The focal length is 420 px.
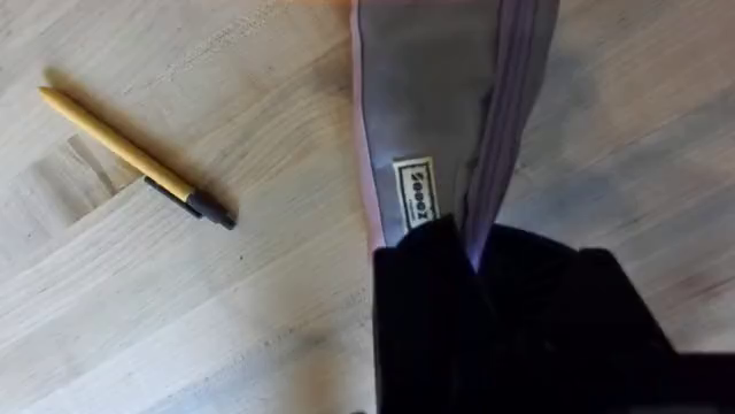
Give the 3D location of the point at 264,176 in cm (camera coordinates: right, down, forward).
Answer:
(-6.4, -2.2, 26.9)

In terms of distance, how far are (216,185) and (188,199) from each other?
0.062 ft

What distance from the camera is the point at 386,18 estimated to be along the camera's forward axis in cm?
20.7

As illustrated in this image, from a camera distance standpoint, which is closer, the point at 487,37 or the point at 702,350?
the point at 487,37

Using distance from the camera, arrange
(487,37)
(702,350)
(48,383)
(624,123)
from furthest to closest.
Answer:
(48,383) → (702,350) → (624,123) → (487,37)

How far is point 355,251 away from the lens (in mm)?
273

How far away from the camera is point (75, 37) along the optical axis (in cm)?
26.3

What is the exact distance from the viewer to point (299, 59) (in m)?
0.255

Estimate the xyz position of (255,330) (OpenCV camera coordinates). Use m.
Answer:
(-0.075, 0.082, 0.288)

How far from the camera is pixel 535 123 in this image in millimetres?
251

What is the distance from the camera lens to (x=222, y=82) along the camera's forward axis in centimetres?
26.0

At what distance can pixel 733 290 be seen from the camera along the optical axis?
260mm

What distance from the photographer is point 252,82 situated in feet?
0.849

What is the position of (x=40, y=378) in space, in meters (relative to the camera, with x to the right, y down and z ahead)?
(-0.238, 0.123, 0.307)

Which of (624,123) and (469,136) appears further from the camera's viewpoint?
(624,123)

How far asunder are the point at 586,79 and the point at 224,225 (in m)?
0.238

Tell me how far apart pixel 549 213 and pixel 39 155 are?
0.333 meters

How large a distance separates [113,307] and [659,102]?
375mm

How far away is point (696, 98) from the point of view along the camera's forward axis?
0.242 meters

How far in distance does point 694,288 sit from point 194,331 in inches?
12.92

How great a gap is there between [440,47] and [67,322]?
0.309m

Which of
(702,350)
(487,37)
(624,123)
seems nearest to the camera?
(487,37)

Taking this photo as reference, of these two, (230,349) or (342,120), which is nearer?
(342,120)
